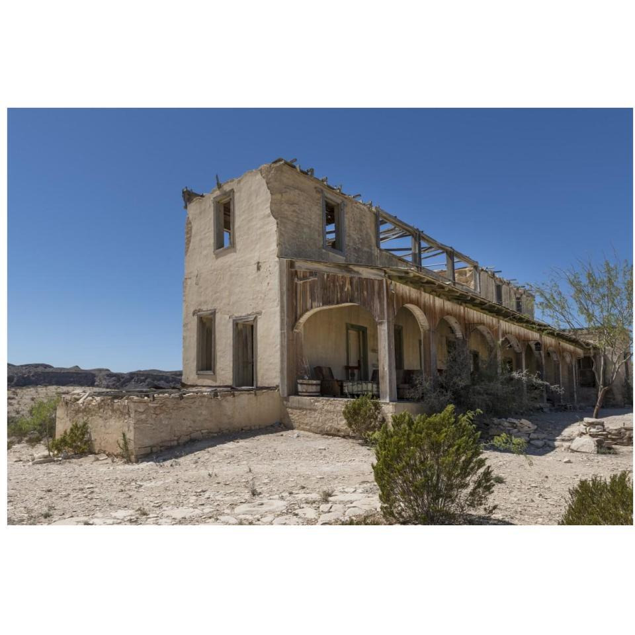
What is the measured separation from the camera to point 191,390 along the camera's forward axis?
11070 mm

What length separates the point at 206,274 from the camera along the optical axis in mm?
14492

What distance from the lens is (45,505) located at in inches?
243

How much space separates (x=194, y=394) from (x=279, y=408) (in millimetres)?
2401

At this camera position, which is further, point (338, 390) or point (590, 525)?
point (338, 390)

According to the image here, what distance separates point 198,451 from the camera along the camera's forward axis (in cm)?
934

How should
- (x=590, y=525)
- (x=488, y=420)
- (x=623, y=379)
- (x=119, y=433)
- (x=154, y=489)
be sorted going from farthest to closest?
(x=623, y=379), (x=488, y=420), (x=119, y=433), (x=154, y=489), (x=590, y=525)

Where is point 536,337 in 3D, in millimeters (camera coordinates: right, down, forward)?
(8394, 749, 17969)

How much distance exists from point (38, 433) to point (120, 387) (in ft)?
35.8

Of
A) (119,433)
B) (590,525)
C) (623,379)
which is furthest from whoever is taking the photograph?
(623,379)

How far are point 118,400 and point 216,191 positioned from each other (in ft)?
24.9

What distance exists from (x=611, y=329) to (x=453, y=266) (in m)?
6.82

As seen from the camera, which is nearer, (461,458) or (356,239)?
(461,458)

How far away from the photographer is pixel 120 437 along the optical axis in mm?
9453

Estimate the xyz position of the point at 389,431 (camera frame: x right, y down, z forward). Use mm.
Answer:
(821, 1305, 5352)

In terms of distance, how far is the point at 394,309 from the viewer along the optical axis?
1078cm

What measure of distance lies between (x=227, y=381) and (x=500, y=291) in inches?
630

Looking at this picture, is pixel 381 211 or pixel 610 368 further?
pixel 610 368

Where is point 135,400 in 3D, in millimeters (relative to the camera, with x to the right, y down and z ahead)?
(-3622, 1656, 9336)

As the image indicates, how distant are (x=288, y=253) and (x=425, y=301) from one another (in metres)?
3.83

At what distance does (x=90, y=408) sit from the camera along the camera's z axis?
33.7ft

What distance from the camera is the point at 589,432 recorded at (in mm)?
10641

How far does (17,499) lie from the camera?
6.51 m
